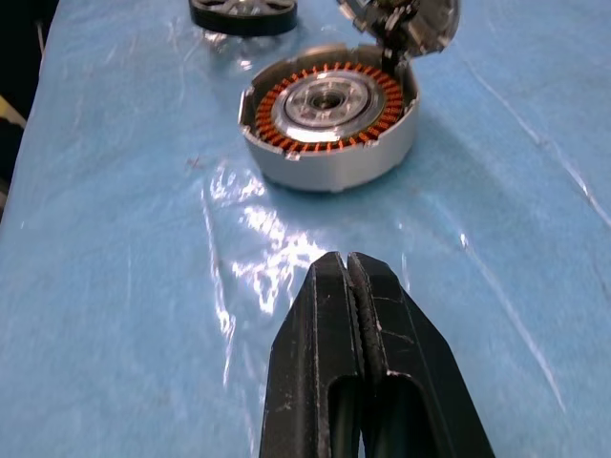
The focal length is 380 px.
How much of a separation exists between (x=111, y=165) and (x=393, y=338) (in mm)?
223

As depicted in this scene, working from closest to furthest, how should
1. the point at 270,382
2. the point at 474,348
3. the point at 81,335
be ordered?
the point at 270,382 → the point at 474,348 → the point at 81,335

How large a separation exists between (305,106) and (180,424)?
0.154 meters

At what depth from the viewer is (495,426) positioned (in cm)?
12.1

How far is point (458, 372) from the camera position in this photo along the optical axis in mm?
62

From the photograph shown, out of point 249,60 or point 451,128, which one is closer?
point 451,128

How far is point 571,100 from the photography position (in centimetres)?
20.2

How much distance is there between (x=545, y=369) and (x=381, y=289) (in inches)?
3.70

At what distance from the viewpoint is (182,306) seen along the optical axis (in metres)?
0.165

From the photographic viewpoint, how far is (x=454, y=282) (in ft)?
0.496

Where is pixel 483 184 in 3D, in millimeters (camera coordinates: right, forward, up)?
(86, 178, 22)

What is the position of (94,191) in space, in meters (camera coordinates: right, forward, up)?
(-0.122, 0.221, 0.024)

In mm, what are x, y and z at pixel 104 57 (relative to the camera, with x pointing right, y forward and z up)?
(-172, 325, 152)

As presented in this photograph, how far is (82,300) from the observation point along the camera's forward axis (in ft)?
0.578

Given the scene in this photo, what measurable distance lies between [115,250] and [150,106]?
123mm

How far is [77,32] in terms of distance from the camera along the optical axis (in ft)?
1.208

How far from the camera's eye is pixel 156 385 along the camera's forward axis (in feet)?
0.480

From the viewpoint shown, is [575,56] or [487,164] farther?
[575,56]

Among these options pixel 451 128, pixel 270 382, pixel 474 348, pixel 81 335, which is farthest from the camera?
pixel 451 128

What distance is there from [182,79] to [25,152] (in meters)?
0.121

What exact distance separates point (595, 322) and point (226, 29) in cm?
27.5

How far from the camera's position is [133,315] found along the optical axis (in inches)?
6.55

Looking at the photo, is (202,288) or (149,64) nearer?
(202,288)
